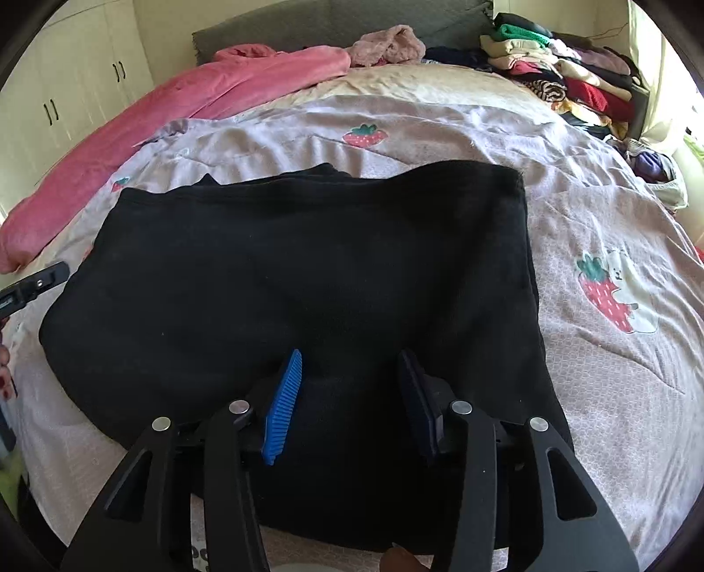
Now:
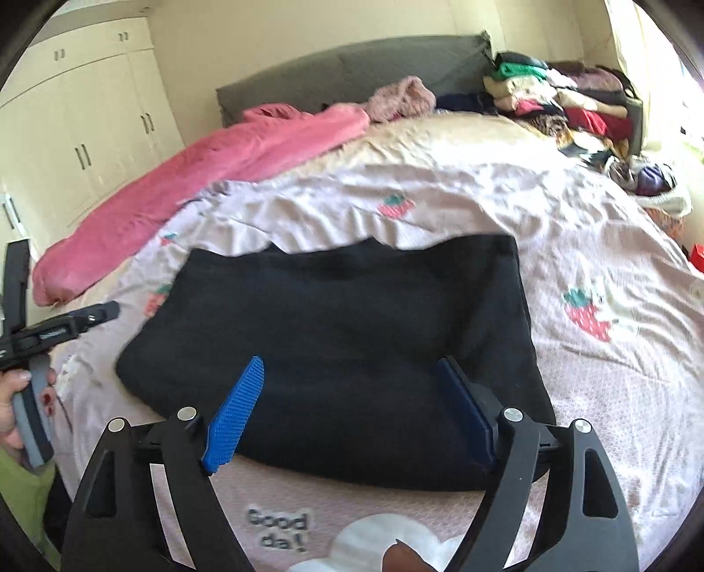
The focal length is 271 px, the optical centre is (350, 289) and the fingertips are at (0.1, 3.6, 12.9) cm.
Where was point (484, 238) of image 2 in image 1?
[480, 169]
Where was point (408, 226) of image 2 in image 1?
[377, 156]
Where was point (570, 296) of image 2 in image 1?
[585, 264]
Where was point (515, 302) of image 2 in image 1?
[521, 261]
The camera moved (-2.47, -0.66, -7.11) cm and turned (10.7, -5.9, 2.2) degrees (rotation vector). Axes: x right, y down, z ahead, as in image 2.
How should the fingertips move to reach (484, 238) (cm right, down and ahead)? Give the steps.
In image 1: (480, 169)
Lens distortion: too large to triangulate
Estimated depth ≈ 23.3 cm
Right of the camera ≈ 12.8 cm
Down from the camera ≈ -4.9 cm
From the fingertips = (right, down, depth) - fingertips = (12.8, -4.9, 23.3) - (0.1, 3.6, 12.9) = (12.7, -8.5, 10.4) cm
If I closed now, would that point be between the fingertips? no
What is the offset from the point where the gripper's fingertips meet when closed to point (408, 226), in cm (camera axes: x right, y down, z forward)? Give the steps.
In image 1: (377, 156)
Lens distortion: too large to triangulate
Estimated depth ≈ 34.0 cm
Right of the camera ≈ 7.5 cm
Down from the camera ≈ -8.2 cm
From the fingertips = (right, down, depth) - fingertips = (7.5, -8.2, 34.0) - (0.1, 3.6, 12.9) = (7.4, -11.8, 21.1) cm
If I closed now, would that point be between the fingertips? no
